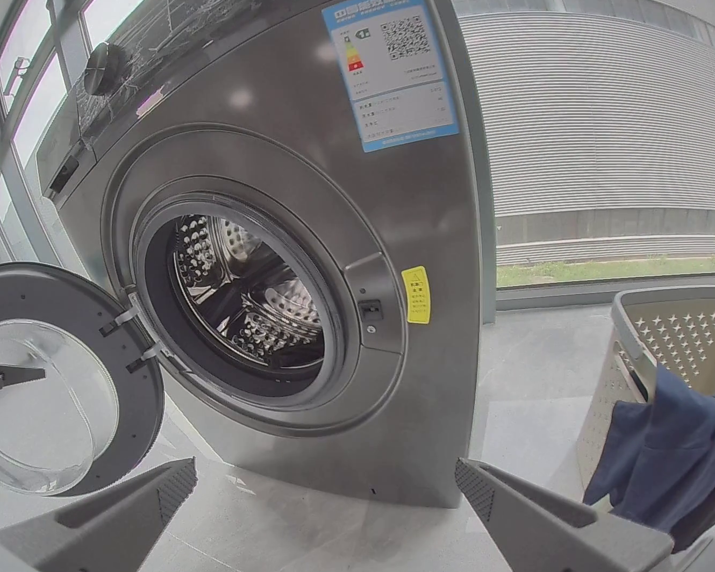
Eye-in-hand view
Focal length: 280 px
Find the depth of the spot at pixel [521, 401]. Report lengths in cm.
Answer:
63.5cm.
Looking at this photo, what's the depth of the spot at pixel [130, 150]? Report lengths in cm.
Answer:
23.3cm.
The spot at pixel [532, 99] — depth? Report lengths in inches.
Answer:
29.0in.
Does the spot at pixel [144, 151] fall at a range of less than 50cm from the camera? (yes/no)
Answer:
Yes.
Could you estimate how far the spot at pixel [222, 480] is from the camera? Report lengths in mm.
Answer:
570mm.
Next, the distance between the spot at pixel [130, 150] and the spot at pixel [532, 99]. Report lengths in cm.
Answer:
104.4cm.
